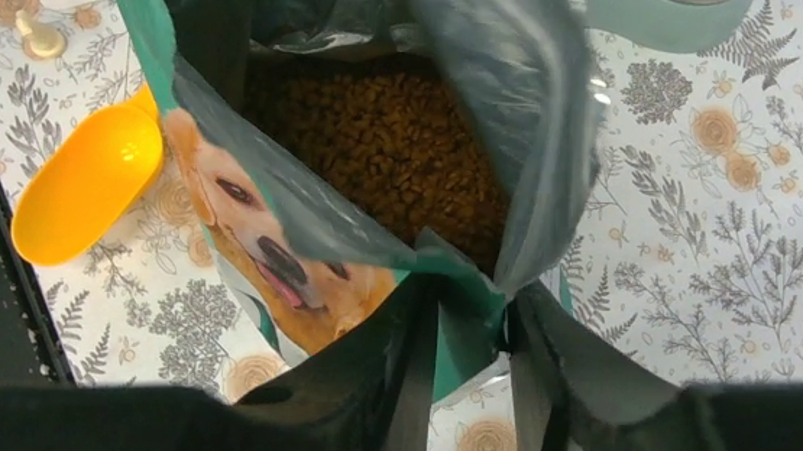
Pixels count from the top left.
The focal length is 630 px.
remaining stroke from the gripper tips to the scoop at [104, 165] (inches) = 8.8
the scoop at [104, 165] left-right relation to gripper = left
